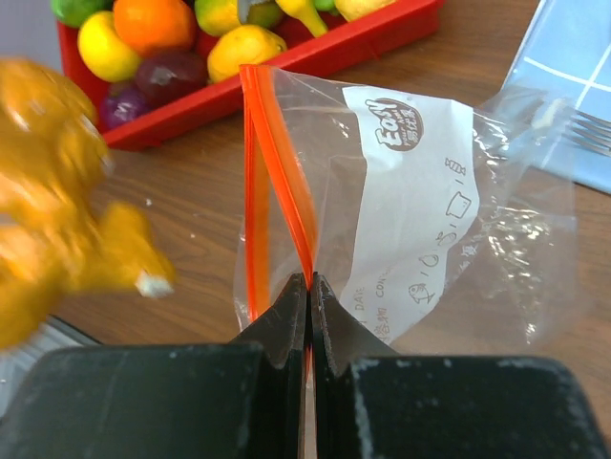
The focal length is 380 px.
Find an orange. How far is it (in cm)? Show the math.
Pixel: (151, 26)
Opposite edges: (115, 28), (196, 28)
Span in pixels = 196 - 115 = 81 px
True span: about 8.7 cm
Depth = focal length * true span / span in pixels = 380 * 8.7 / 81 = 40.8 cm
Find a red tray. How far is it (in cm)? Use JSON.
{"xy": [406, 21], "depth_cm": 29.4}
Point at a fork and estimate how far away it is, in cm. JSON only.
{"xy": [590, 131], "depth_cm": 29.3}
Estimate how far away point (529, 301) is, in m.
0.316
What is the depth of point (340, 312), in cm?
10.3
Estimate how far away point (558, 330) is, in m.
0.307
